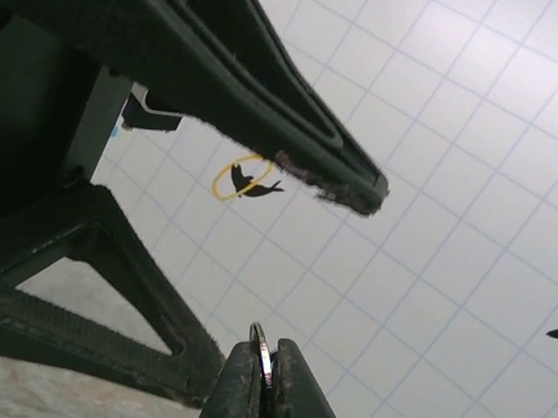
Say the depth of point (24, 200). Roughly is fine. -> 0.14 m.
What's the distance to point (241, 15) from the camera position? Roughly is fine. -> 0.11 m.
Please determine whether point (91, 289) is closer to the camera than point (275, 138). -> No.
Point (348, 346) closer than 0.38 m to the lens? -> No.
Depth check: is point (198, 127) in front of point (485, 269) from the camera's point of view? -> No.
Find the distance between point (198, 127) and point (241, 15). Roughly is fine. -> 0.69 m.
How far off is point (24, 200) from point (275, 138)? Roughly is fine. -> 0.09 m.
